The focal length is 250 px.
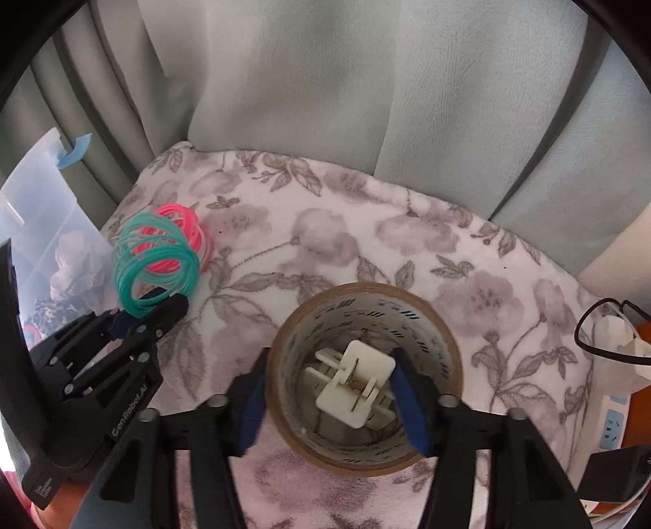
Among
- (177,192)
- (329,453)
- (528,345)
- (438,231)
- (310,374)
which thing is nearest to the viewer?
(329,453)

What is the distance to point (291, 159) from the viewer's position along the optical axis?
23.3cm

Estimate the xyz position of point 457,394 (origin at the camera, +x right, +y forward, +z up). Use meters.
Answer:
(0.054, 0.089, -0.046)

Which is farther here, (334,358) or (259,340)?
(259,340)

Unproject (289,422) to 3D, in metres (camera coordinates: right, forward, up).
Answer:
(-0.016, 0.089, -0.055)

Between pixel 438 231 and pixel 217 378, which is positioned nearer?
pixel 217 378

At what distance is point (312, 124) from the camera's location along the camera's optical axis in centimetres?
19.2

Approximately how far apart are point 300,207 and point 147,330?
0.158m

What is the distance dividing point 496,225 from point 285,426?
0.715ft

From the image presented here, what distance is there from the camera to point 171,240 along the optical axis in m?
0.142

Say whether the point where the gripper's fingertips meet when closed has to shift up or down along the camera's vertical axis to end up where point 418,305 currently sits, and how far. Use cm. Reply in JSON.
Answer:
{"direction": "up", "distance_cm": 2.8}

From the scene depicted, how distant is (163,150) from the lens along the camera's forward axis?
0.959 ft

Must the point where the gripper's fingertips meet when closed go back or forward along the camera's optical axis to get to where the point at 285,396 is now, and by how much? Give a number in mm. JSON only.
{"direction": "back", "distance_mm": 29}

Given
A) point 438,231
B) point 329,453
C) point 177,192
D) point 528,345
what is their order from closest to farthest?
point 329,453 → point 528,345 → point 438,231 → point 177,192

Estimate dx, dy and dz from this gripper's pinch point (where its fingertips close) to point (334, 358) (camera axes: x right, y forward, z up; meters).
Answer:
(0.001, -0.014, 0.002)

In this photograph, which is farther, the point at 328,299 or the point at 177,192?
the point at 177,192

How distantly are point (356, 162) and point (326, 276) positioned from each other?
0.113m

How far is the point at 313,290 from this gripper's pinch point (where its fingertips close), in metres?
0.056

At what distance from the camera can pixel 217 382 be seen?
145mm

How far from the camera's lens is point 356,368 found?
107 mm

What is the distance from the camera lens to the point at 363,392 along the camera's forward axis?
0.332ft

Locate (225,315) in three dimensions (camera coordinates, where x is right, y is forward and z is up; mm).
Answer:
(-75, 167, -21)

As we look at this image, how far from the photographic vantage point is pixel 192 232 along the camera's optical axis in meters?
0.175

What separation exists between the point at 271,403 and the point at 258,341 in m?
0.070

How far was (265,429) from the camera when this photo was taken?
5.12 inches

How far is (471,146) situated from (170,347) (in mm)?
258

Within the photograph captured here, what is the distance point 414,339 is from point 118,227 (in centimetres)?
35.3
